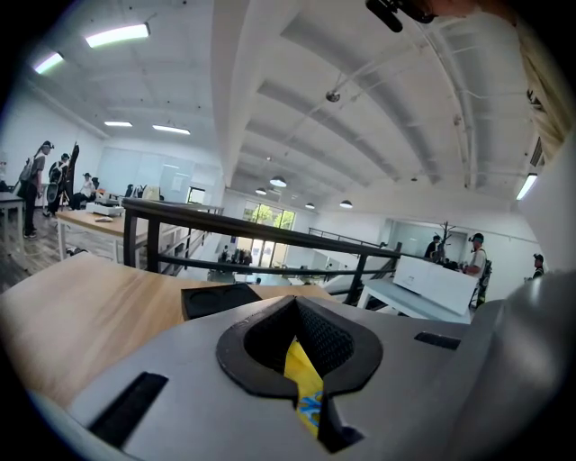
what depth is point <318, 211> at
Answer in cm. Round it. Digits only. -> 738
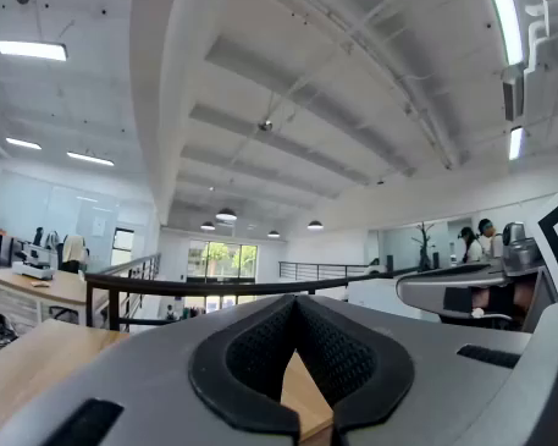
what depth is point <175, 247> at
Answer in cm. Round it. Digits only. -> 639
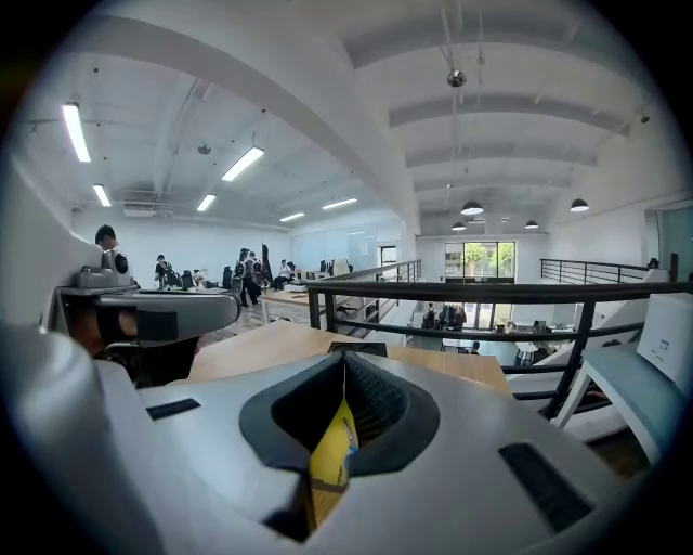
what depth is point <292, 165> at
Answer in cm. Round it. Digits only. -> 384
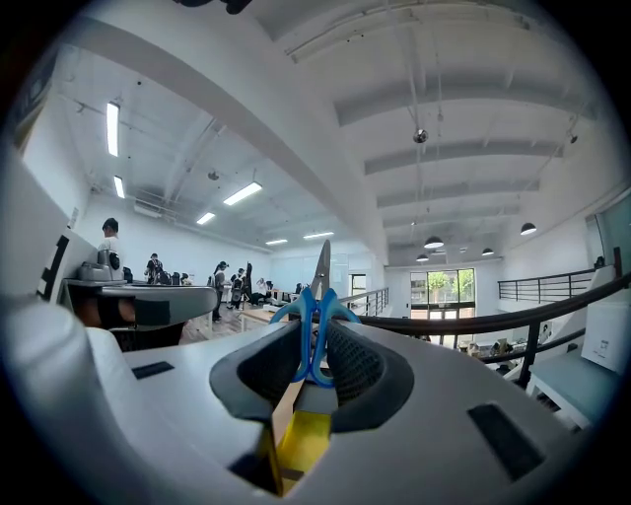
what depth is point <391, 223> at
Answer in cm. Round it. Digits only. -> 543
